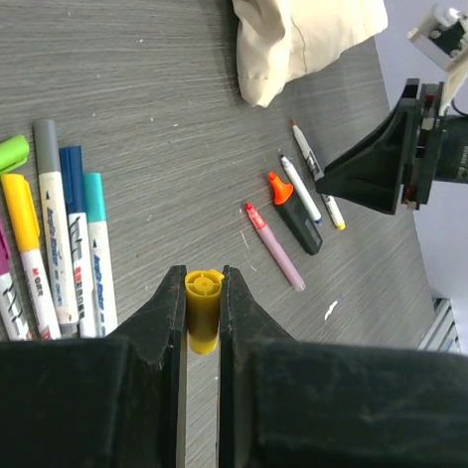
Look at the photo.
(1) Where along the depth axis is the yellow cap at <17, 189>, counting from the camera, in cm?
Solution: Approximately 20.5 centimeters.
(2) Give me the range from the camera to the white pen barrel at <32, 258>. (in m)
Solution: About 0.208 meters from the camera.
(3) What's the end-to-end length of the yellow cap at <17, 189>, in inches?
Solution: About 1.6 inches, I think.
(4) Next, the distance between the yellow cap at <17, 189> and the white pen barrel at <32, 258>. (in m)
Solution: Estimated: 0.038 meters.
